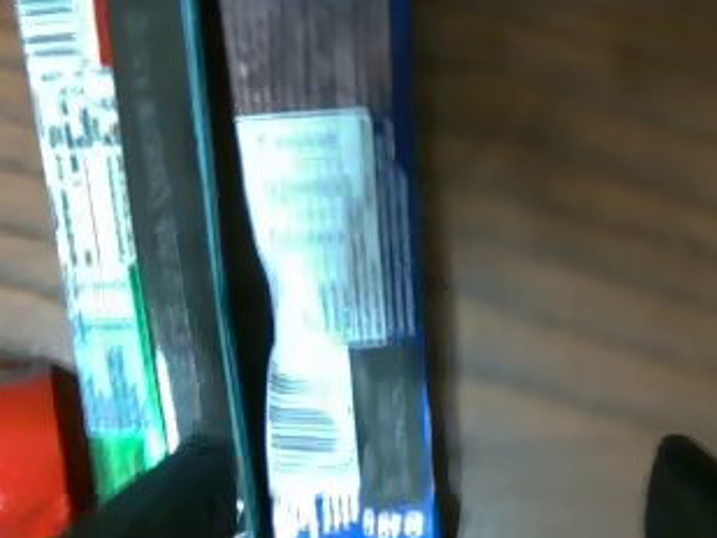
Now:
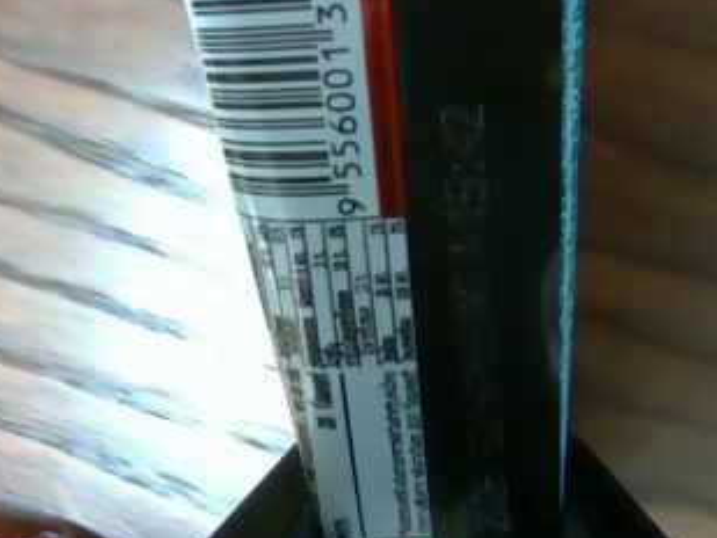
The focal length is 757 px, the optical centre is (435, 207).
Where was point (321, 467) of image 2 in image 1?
moved
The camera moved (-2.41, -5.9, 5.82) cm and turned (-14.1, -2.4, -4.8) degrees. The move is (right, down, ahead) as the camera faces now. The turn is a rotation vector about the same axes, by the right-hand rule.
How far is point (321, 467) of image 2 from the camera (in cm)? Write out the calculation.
Match in image 1: it moved, so can't triangulate
Depth by eye ≈ 7.0 cm
